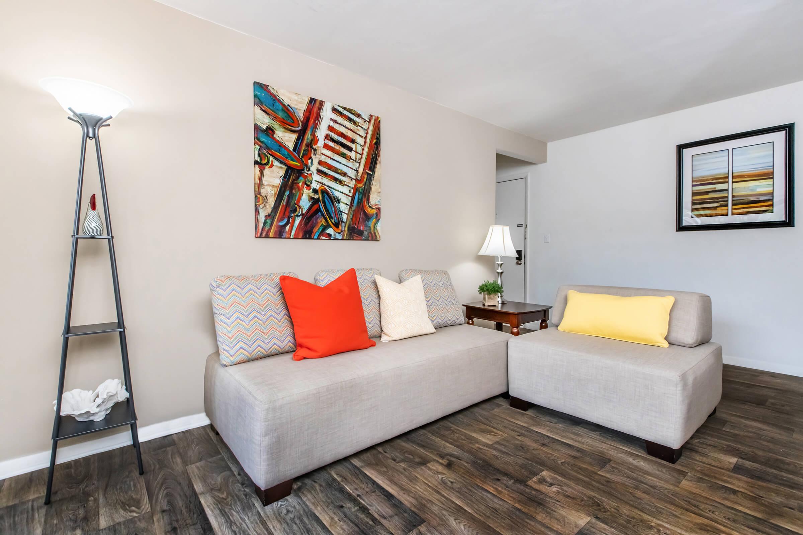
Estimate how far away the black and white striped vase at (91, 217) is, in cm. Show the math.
Edges: (92, 194), (92, 235)
Real span ≈ 18.8 cm
Span in pixels = 235 - 194 = 41 px
Focal length ≈ 400 px
Depth = focal length * real span / span in pixels = 400 * 18.8 / 41 = 183.4 cm
